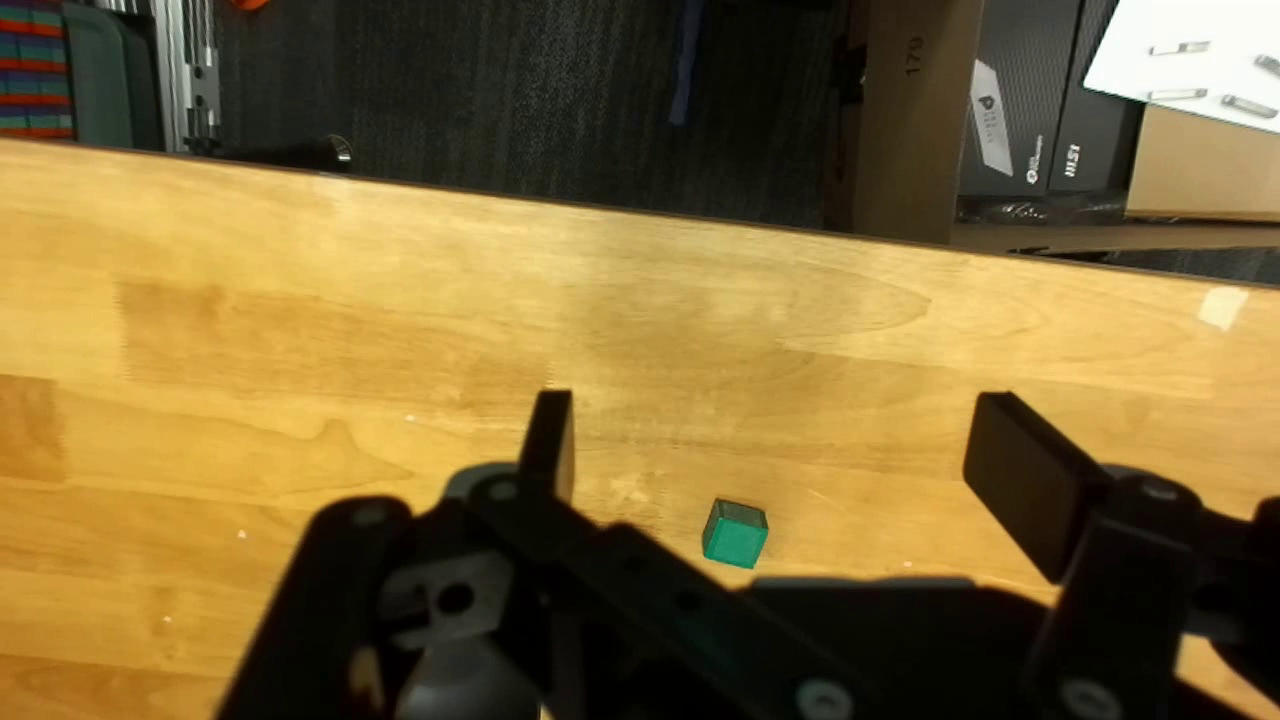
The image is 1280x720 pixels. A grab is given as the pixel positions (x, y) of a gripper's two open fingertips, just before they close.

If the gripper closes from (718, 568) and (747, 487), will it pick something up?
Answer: Yes

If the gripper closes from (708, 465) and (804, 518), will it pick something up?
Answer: No

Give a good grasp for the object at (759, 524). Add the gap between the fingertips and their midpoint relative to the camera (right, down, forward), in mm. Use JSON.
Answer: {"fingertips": [[693, 518], [772, 539]], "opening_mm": 57, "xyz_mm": [61, 113, 496]}

